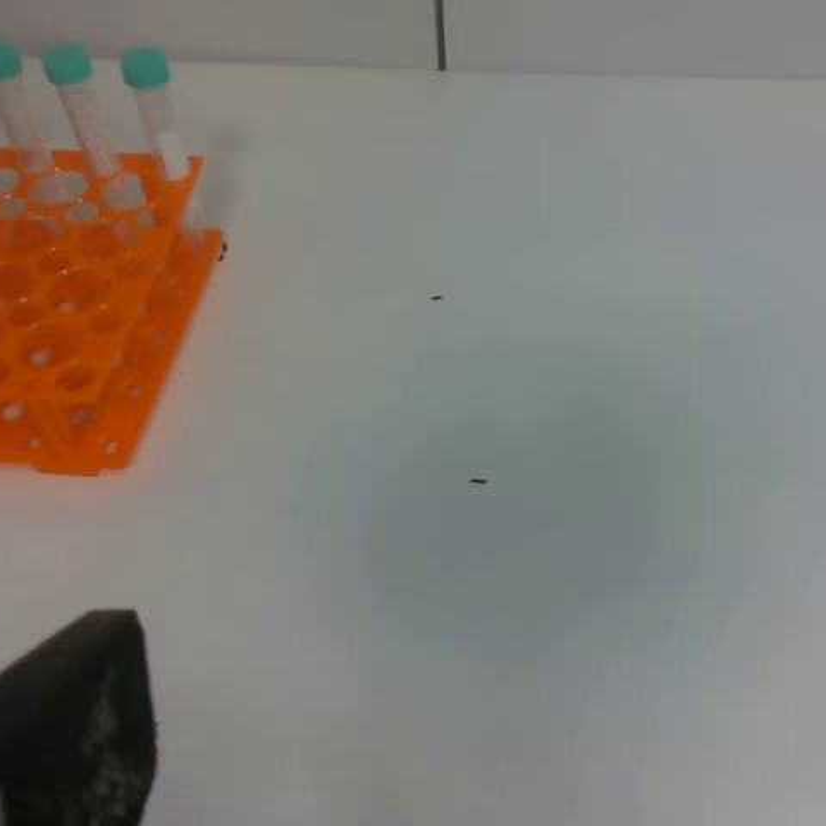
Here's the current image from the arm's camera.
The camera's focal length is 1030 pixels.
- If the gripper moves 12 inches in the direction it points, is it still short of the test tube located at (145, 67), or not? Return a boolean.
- True
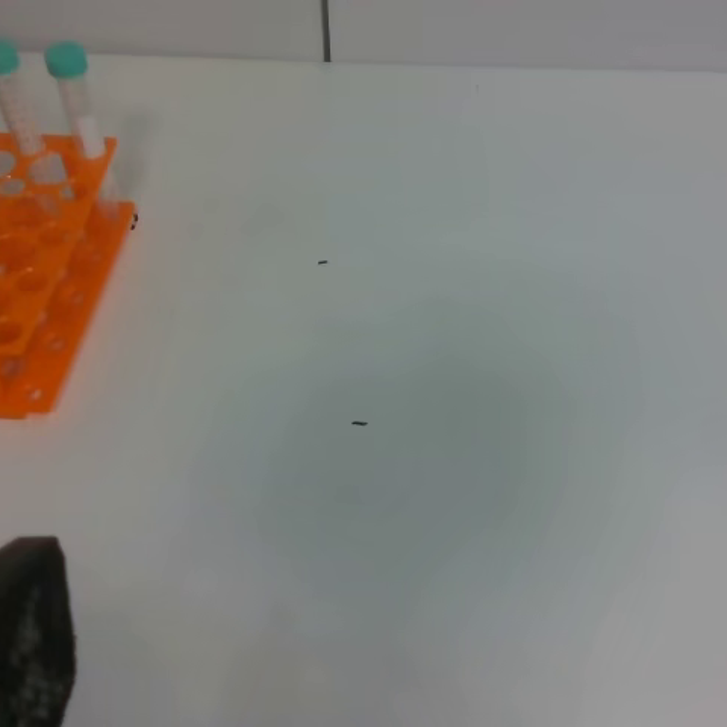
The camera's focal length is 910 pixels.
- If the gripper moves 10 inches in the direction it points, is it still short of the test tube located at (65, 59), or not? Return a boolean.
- True
